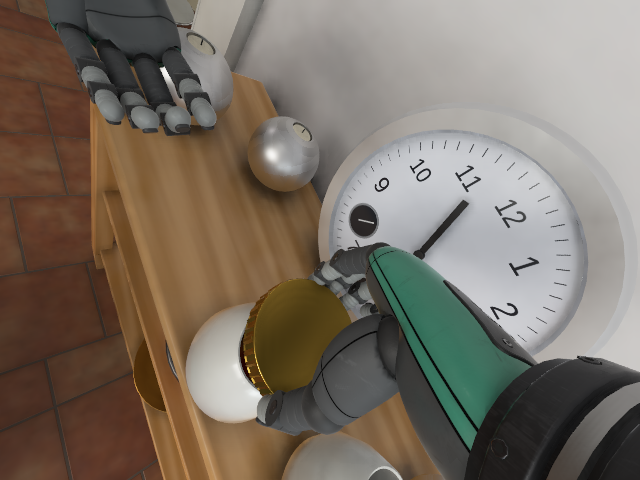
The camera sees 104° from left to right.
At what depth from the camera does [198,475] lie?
1.595 feet

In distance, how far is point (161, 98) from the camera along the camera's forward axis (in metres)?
0.18

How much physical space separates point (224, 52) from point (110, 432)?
120.1 cm

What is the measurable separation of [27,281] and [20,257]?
90mm

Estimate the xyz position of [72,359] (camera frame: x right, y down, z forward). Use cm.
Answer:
(-81.2, 39.2, 82.5)

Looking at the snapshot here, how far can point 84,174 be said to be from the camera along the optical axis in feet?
3.54

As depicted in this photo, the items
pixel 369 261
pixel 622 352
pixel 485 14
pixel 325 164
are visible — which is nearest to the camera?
pixel 369 261

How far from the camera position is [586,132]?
0.29 m

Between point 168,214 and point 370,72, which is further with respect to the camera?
point 370,72

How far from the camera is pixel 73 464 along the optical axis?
2.415 ft

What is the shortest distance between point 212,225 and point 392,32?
425 mm

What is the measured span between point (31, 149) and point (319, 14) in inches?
49.61

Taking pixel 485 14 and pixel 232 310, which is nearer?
pixel 232 310

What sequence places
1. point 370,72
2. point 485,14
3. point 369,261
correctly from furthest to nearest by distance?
point 370,72
point 485,14
point 369,261

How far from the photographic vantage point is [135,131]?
0.36 metres

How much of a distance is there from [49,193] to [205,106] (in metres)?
1.27

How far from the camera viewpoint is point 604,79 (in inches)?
10.72

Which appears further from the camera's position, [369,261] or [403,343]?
[369,261]

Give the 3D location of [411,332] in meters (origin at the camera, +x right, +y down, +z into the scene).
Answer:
(0.030, 0.031, 0.083)

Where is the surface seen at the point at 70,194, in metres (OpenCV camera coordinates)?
(-1.011, -0.184, 1.019)

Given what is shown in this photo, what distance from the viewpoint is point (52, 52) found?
1.23 metres

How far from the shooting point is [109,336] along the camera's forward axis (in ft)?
2.97

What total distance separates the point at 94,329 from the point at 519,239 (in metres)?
1.22
